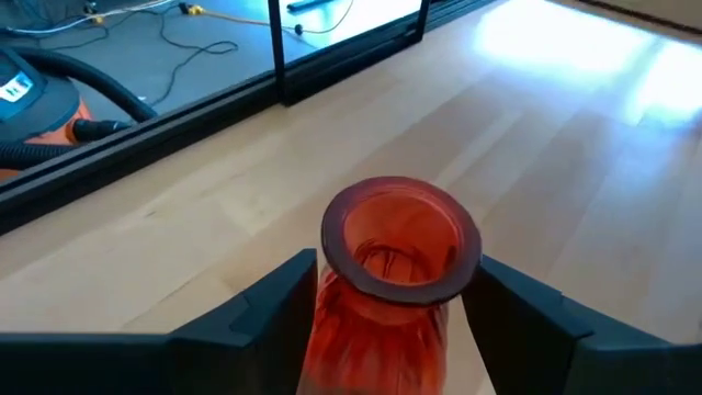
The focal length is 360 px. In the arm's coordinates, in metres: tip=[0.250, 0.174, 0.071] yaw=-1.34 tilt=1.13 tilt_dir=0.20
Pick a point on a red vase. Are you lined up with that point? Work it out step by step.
Red vase: pixel (400, 236)
Where the gripper would land if it went straight down: (387, 263)
Offset right in the picture ≈ 0.003 m
Offset up in the picture ≈ 0.005 m
Picture right, in the arm's axes = (cos(yaw), sin(yaw)) = (cos(-1.34), sin(-1.34)) = (0.229, -0.973)
Picture up, in the arm's axes = (-sin(yaw), cos(yaw)) = (0.973, 0.229)
Move = offset right · picture right + offset up · picture up = 0.003 · (0.229, -0.973) + 0.005 · (0.973, 0.229) = (0.006, -0.002) m
Goal = tip + move = (0.250, 0.174) + (0.006, -0.002) = (0.256, 0.172) m
Distance to move = √(0.006² + (-0.002)²) = 0.006 m
Lined up (within 0.02 m)? 0.006 < 0.02, so yes
